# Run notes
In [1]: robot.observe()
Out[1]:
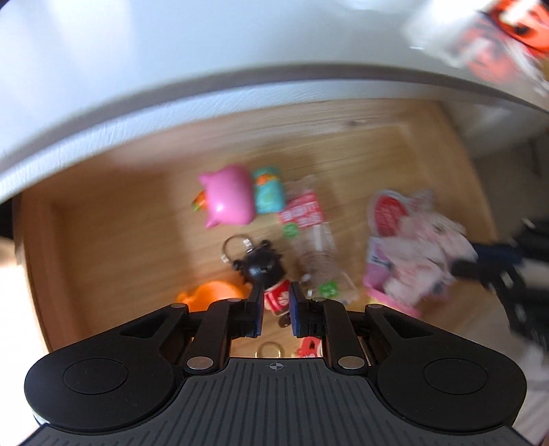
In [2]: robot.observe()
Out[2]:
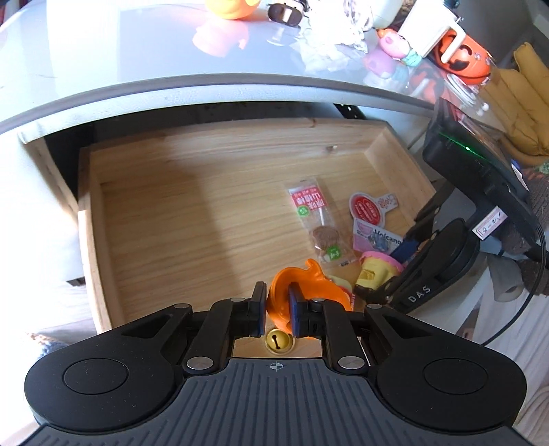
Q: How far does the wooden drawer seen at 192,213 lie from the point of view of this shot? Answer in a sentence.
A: The wooden drawer seen at 192,213 sits 26.1 cm from the camera.
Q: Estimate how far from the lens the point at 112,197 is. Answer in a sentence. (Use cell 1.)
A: The photo places the point at 112,197 at a depth of 18.2 cm.
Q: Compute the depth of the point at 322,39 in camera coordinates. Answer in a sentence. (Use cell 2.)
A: The point at 322,39 sits 19.1 cm from the camera.
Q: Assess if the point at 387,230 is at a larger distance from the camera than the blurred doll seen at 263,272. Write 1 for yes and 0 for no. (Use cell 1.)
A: 1
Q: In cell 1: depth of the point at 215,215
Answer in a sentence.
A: The distance from the camera to the point at 215,215 is 18.5 cm.
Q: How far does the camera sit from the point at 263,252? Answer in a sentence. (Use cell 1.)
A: The z-distance from the camera to the point at 263,252 is 19.1 cm.
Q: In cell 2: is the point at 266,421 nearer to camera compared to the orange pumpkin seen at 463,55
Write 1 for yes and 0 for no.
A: 1
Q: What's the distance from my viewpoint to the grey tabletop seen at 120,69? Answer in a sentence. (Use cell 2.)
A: From where the picture was taken, the grey tabletop seen at 120,69 is about 9.3 cm away.
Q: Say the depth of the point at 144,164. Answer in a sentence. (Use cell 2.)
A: Relative to the camera, the point at 144,164 sits at a depth of 22.6 cm.
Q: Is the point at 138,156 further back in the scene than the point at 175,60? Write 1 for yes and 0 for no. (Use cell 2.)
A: 1
